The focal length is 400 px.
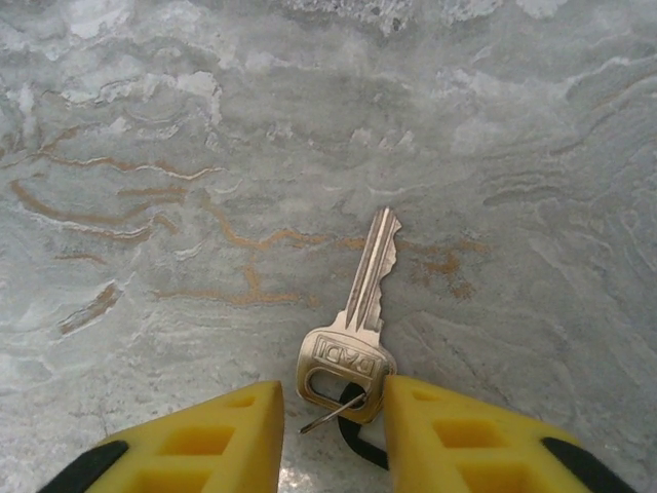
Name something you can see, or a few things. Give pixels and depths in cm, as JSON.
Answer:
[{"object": "silvery key", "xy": [357, 308], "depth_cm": 10.3}]

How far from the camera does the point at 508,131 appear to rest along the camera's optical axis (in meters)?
0.10

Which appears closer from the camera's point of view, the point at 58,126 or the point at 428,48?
the point at 428,48

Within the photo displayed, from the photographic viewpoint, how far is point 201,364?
0.365 ft

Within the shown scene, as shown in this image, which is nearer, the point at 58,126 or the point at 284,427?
the point at 284,427

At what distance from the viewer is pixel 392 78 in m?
0.10

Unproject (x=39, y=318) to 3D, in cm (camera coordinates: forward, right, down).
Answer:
(12.3, -9.0, 2.2)

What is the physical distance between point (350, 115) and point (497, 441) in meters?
0.08

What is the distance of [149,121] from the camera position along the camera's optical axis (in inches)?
4.63

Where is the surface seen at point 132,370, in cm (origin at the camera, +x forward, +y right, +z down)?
(11.5, -5.7, 3.6)

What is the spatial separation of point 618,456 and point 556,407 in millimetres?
16

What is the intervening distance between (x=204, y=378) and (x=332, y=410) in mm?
37

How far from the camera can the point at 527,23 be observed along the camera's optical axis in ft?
0.32

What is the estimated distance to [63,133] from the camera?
0.406ft

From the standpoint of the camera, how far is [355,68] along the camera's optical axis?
105 millimetres

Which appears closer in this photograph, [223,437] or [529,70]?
[223,437]

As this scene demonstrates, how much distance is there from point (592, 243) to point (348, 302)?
0.06 m

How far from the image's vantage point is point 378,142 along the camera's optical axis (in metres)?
0.10
